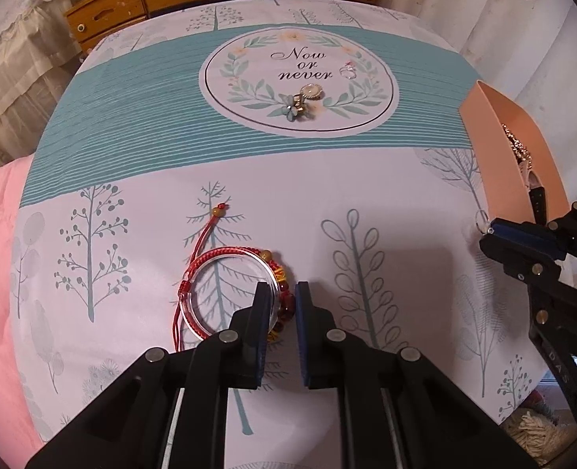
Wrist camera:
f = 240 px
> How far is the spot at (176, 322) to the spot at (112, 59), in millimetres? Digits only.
364
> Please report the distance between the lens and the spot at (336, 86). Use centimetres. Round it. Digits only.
19
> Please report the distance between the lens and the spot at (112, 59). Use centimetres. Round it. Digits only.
21
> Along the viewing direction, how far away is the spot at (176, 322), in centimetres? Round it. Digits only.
13
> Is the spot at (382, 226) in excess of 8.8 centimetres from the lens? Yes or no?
Yes
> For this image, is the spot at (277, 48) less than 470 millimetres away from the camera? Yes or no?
Yes
